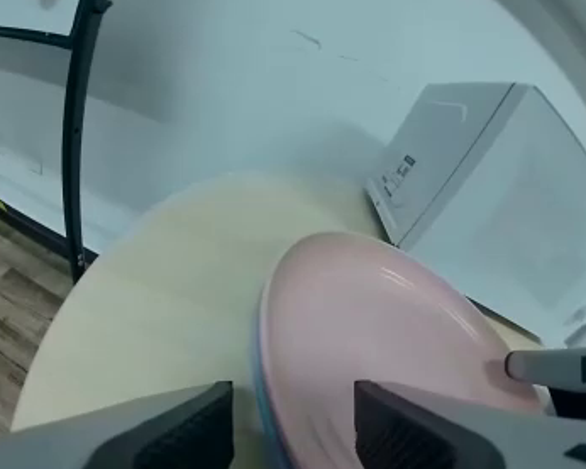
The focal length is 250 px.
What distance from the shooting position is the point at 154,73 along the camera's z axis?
55.6cm

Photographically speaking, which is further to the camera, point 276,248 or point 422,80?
point 422,80

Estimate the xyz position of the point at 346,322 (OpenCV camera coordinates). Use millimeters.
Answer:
(37, 61, 168)

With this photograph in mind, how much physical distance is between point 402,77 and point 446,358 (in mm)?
594

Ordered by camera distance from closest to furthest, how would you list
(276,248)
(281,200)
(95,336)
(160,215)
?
(95,336) → (160,215) → (276,248) → (281,200)

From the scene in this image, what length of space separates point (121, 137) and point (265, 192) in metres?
0.603

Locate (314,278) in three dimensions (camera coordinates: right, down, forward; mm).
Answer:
(15, 31, 175)

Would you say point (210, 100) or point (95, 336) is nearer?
point (95, 336)

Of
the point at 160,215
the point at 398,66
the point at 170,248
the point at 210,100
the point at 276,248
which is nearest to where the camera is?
the point at 170,248

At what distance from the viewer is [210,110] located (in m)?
0.597

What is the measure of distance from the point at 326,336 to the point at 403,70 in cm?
62.0

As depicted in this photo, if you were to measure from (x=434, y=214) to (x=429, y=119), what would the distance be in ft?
0.636

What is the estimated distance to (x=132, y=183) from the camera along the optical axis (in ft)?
2.316

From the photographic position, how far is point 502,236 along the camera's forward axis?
0.250 m

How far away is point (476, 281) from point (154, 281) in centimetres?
35.2

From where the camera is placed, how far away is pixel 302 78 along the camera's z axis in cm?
54.8

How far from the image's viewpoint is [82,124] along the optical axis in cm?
34.6

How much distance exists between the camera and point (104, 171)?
691mm

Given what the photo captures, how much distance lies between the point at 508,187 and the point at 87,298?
37.0 cm

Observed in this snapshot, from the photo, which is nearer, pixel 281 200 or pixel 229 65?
pixel 281 200

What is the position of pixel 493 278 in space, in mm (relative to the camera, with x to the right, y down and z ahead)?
(262, 53, 278)

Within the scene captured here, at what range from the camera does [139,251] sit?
160 mm

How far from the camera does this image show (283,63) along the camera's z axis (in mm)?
536
